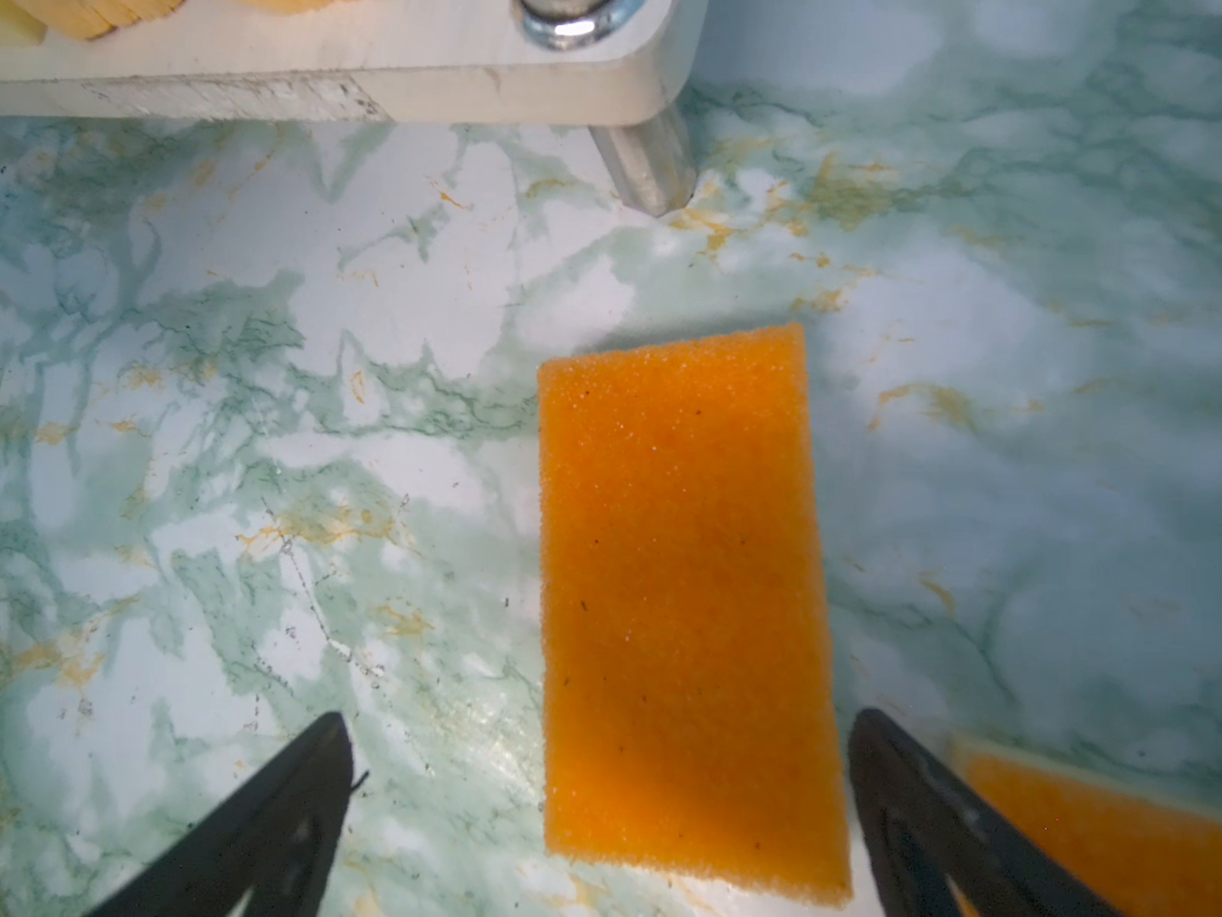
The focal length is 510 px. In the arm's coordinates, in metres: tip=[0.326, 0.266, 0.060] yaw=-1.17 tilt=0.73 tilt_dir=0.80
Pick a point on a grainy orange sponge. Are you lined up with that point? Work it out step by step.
Grainy orange sponge: pixel (687, 644)
Spot straight below the gripper: (628, 700)
Error right in the picture: about 0.015 m
Error up in the picture: about 0.012 m
Picture right, in the arm's axes = (cos(yaw), sin(yaw)) = (cos(-1.17), sin(-1.17)) = (0.390, -0.921)
Picture up, in the arm's axes = (-sin(yaw), cos(yaw)) = (0.921, 0.390)
Move = error right * picture right + error up * picture up = 0.015 * (0.390, -0.921) + 0.012 * (0.921, 0.390) = (0.017, -0.009) m
Target = tip + move = (0.326, 0.266) + (0.017, -0.009) = (0.343, 0.257) m
Distance to move = sqrt(0.017^2 + (-0.009)^2) = 0.019 m
Lined up (within 0.02 m)? 0.019 < 0.02, so yes
